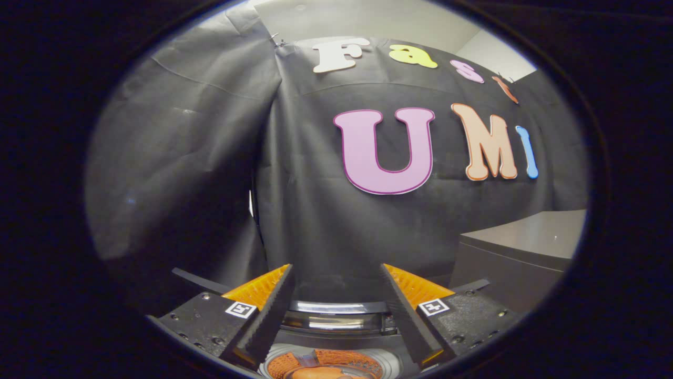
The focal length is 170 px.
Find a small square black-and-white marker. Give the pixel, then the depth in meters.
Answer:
(241, 309), 0.059 meters

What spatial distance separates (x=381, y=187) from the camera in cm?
40.2

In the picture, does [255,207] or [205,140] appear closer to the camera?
[205,140]

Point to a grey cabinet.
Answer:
[518, 252]

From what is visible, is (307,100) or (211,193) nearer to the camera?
(211,193)

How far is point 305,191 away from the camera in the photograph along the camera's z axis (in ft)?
1.398

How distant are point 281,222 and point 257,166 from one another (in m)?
0.192

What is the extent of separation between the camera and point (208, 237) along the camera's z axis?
0.286 meters

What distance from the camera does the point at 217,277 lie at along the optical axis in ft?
0.951

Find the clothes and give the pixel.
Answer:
(323, 366)

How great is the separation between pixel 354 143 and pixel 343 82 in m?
0.255

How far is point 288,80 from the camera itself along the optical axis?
431mm

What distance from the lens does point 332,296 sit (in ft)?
1.316

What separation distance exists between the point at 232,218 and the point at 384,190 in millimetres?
384

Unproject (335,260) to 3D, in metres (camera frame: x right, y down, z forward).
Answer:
(-0.015, 0.187, 0.408)

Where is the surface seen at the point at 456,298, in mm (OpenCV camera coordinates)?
(66, 67, 65)

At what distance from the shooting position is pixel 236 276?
338mm

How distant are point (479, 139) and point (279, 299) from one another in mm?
649

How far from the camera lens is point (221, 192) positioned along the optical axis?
0.325m

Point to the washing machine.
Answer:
[336,321]
